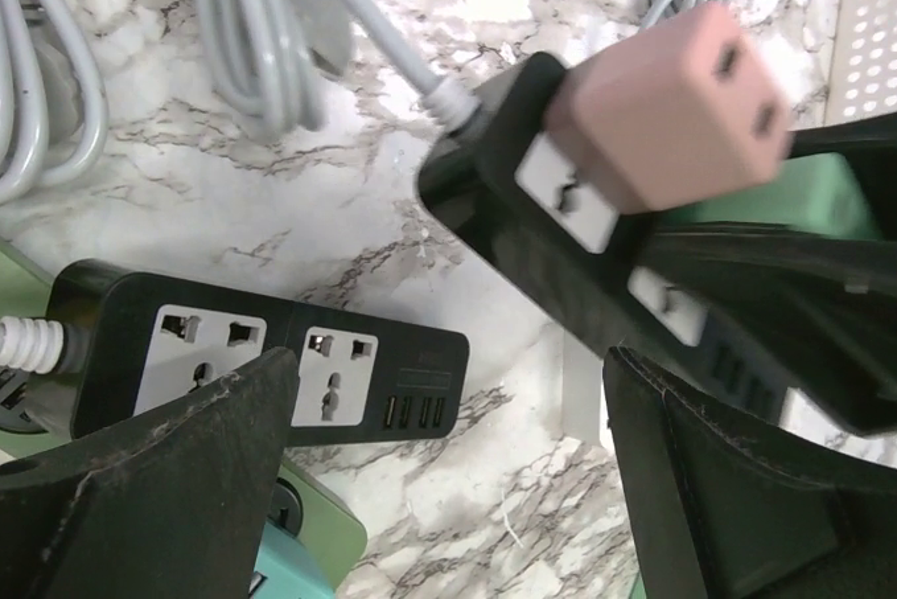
With x increasing rightward in the image, would sorting the list [the black cube socket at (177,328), the pink plug] by ascending x leave it unchanged?
Yes.

If the image were displayed upside down on a monitor, which of the black cube socket or the pink plug would a viewer see further down the screen?
The pink plug.

For someone being photographed and looking back at this camera, is the pink plug on their left or right?
Left.

A person stands in front of the camera, facing it. Which of their hands, right or left, is nearer to the black cube socket?
Right.

